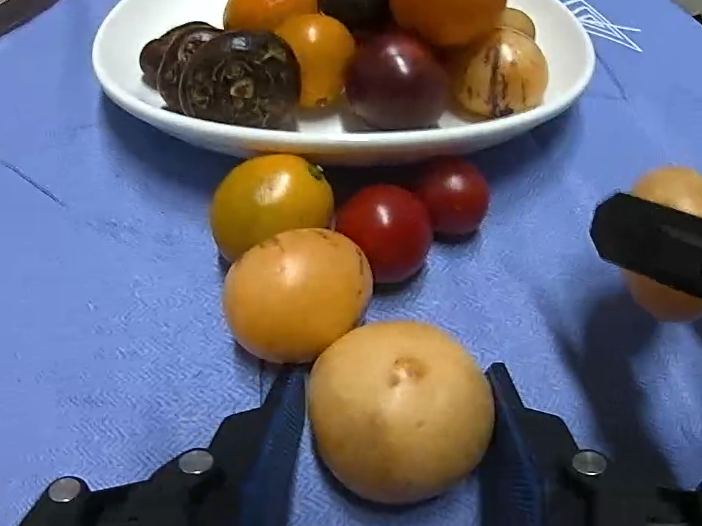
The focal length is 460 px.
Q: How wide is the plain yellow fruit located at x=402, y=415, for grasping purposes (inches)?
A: That'd be about 1.7 in.
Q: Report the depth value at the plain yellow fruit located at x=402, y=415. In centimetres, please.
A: 9.1 cm, roughly.
